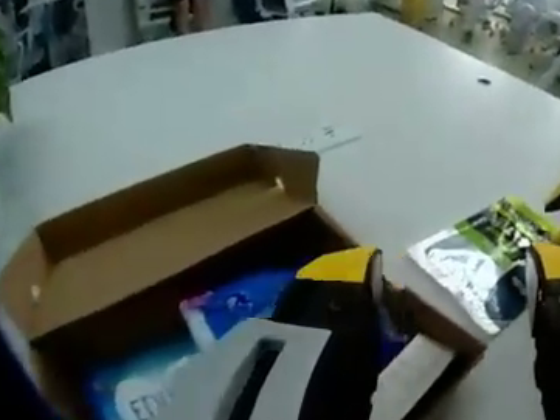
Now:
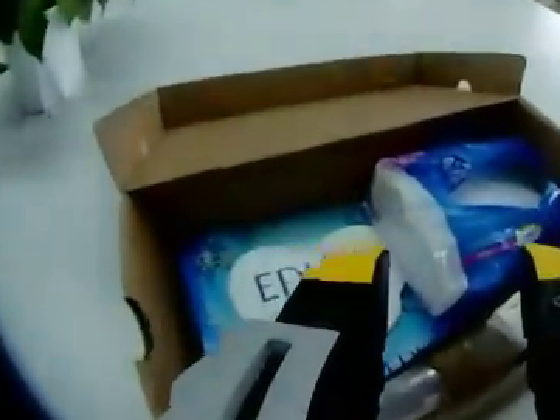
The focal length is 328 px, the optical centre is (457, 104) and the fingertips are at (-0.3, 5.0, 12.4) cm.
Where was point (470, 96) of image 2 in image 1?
[280, 204]
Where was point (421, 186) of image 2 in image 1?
[209, 331]
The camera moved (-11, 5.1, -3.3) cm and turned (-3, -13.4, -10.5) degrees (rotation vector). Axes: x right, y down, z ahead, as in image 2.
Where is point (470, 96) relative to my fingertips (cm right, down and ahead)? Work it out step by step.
Same point in image 1: (280, 204)
Lens distortion: too large to triangulate
Depth by eye ≈ 28.5 cm
Right of the camera = (x − centre x) × depth / focal length = (470 − 457) × 28.5 / 328 = 1.1 cm
Down from the camera = (y − centre y) × depth / focal length = (96 − 104) × 28.5 / 328 = -0.7 cm
From the fingertips = (right, down, depth) − fingertips = (1.1, -0.7, 28.5) − (-0.3, 5.0, 12.4) = (1.4, -5.7, 16.1) cm
Between the fingers? no
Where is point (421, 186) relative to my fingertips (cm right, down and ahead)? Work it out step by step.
Same point in image 1: (209, 331)
Lens distortion: too large to triangulate
Depth by eye ≈ 18.3 cm
Right of the camera ≈ -2.1 cm
Down from the camera ≈ 4.7 cm
From the fingertips = (right, down, depth) − fingertips = (-2.1, 4.7, 18.3) − (-0.3, 5.0, 12.4) = (-1.8, -0.3, 5.9) cm
Between the fingers? no
